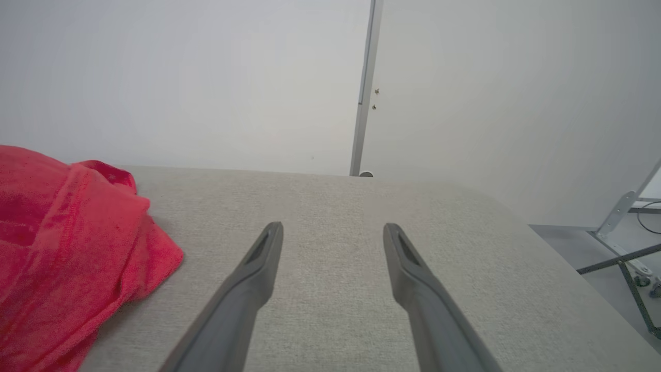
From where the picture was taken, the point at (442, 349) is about 6.1cm away.
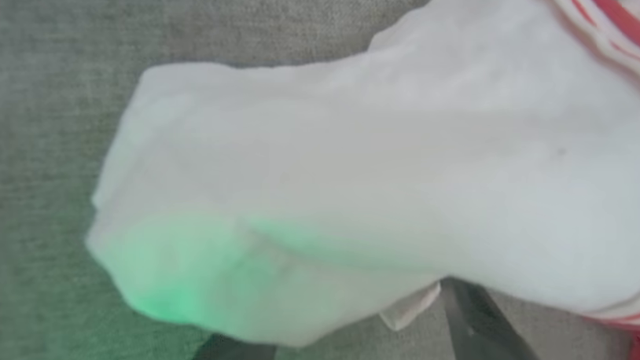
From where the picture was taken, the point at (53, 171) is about 9.0cm away.
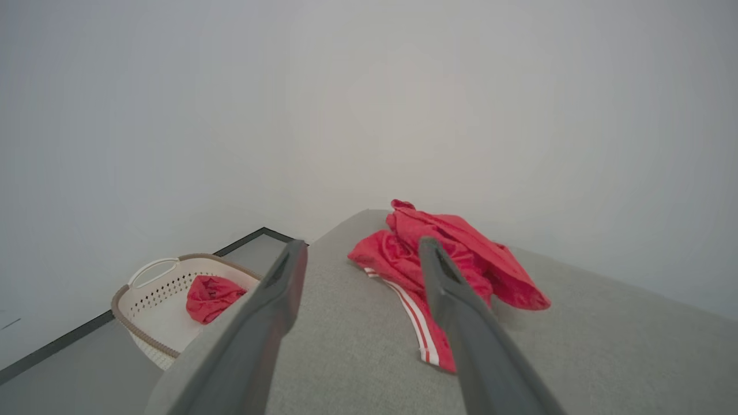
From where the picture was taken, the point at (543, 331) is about 32.9cm away.
